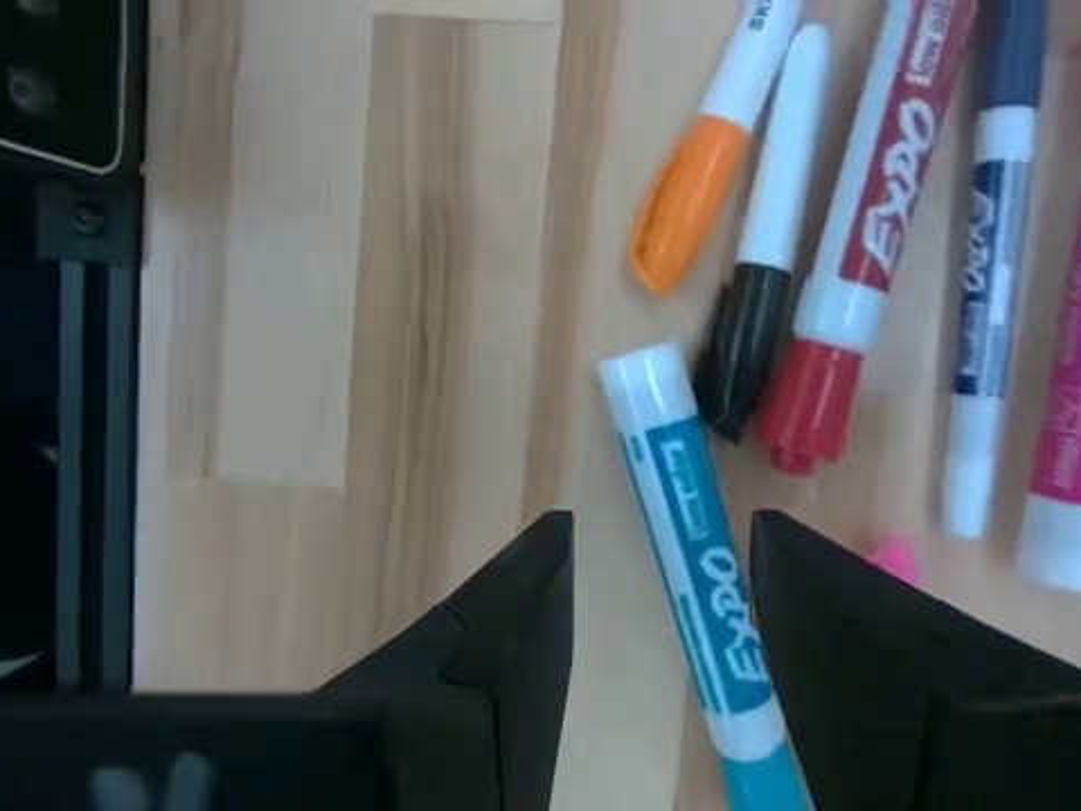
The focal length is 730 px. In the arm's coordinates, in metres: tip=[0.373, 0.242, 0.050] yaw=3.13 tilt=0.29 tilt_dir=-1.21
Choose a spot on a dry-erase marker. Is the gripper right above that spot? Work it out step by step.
Dry-erase marker: at (733, 370)
Going straight down, the gripper lands at: (668, 478)
Offset right in the picture ~ 0.014 m
Offset up in the picture ~ 0.022 m
Picture right, in the arm's axes = (cos(yaw), sin(yaw)) = (cos(3.13), sin(3.13)) = (-1.000, 0.012)
Picture up, in the arm's axes = (-sin(yaw), cos(yaw)) = (-0.012, -1.000)
Move = offset right * picture right + offset up * picture up = 0.014 * (-1.000, 0.012) + 0.022 * (-0.012, -1.000) = (-0.014, -0.022) m
Goal = tip + move = (0.373, 0.242) + (-0.014, -0.022) = (0.359, 0.220) m
Distance to move = sqrt((-0.014)**2 + (-0.022)**2) = 0.026 m
Lined up (within 0.02 m)? 0.026 >= 0.02, so no
